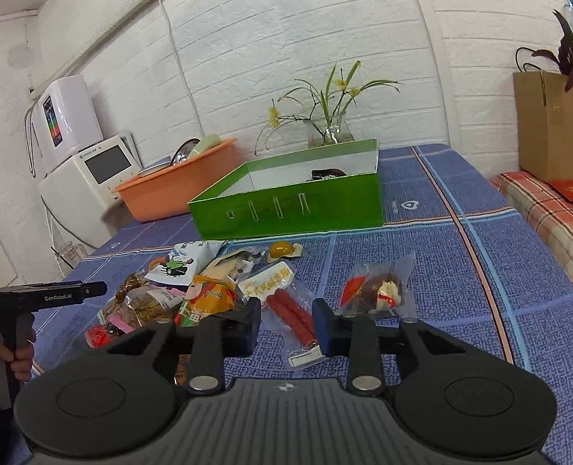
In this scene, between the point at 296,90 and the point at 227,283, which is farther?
the point at 296,90

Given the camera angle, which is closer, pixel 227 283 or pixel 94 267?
pixel 227 283

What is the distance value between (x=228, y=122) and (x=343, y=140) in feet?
1.168

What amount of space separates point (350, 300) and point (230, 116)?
661 millimetres

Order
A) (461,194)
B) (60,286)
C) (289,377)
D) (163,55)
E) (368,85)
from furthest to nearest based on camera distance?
(163,55), (368,85), (461,194), (60,286), (289,377)

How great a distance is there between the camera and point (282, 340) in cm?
21.5

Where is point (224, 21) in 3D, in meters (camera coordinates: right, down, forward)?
(-0.168, -0.570, 0.573)

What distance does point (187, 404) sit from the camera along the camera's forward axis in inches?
1.87

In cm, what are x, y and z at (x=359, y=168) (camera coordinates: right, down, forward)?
(13.7, -12.1, 50.0)

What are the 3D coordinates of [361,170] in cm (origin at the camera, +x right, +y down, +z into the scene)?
(14.2, -11.7, 50.0)

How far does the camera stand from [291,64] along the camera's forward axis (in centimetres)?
60.4

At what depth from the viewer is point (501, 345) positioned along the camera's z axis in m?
0.138

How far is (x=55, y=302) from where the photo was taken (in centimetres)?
20.7

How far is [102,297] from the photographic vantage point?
1.195 ft

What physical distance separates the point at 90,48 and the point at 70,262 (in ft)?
2.536

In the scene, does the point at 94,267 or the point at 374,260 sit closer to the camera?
the point at 374,260

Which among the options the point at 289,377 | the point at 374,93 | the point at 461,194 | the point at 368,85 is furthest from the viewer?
the point at 374,93

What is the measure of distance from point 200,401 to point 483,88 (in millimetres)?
772

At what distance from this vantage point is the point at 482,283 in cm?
19.4

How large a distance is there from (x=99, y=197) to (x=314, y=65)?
712mm

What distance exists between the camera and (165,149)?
0.827 m

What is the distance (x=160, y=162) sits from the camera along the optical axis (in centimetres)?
67.8

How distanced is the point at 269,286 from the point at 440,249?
7.05 inches
